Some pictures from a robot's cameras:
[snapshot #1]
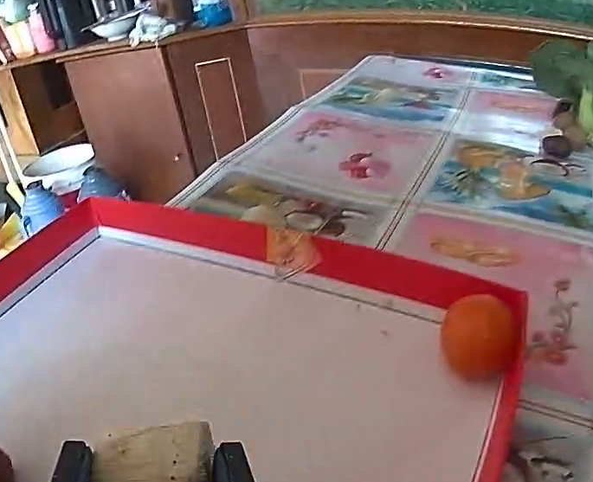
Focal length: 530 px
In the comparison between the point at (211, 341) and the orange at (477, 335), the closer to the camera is the orange at (477, 335).
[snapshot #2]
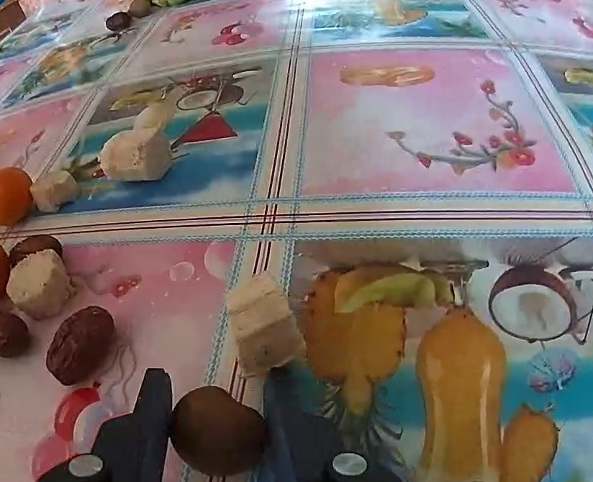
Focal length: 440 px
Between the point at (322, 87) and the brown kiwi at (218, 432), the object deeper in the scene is the point at (322, 87).
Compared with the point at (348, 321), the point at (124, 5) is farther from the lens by 315 millimetres.
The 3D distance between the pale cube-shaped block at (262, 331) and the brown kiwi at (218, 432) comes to 29 millimetres.
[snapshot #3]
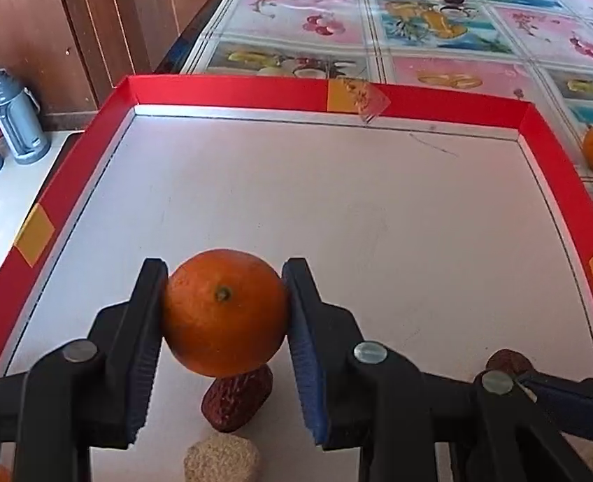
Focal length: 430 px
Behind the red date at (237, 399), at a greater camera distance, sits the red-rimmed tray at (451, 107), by 108 millimetres.
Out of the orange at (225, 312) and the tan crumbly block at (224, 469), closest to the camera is the orange.
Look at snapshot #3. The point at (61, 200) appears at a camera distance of 182 millimetres.
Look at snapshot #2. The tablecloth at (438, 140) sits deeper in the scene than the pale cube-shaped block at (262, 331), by 78 millimetres.
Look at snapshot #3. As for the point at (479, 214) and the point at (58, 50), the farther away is the point at (58, 50).
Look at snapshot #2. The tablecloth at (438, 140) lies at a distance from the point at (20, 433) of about 210 millimetres.
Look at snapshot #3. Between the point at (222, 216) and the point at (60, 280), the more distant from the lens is the point at (222, 216).
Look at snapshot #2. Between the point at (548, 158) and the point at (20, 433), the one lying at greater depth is the point at (548, 158).
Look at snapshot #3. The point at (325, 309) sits 99 millimetres from the camera.
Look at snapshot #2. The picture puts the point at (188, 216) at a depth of 184 millimetres.
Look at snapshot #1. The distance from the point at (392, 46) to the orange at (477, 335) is 1226 millimetres.
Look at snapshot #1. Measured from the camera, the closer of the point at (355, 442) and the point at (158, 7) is the point at (355, 442).
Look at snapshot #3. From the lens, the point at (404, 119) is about 248 millimetres away.
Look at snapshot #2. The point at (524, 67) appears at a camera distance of 231 millimetres.
